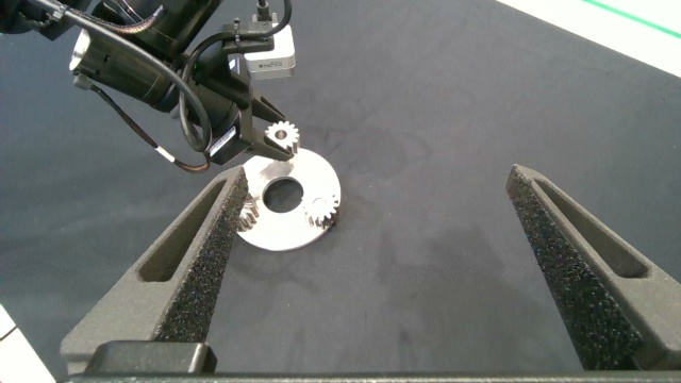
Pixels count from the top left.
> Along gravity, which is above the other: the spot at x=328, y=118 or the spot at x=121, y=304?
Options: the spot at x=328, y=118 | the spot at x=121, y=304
the spot at x=121, y=304
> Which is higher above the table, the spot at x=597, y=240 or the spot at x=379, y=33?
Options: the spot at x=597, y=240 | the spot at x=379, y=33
the spot at x=597, y=240
